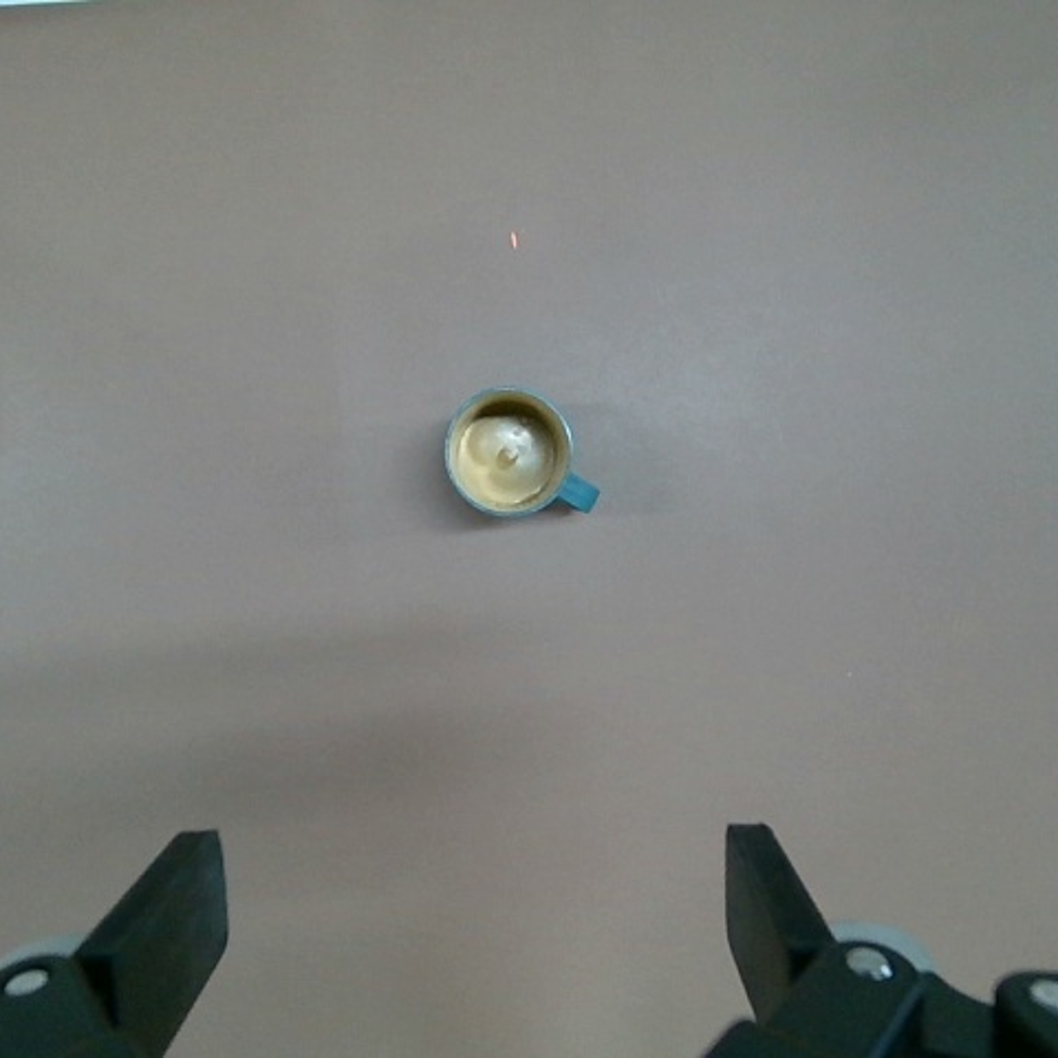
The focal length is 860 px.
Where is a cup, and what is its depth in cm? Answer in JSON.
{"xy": [510, 439], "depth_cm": 63.1}
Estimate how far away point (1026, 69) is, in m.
0.627
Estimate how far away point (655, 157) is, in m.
0.624
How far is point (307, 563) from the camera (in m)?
0.633
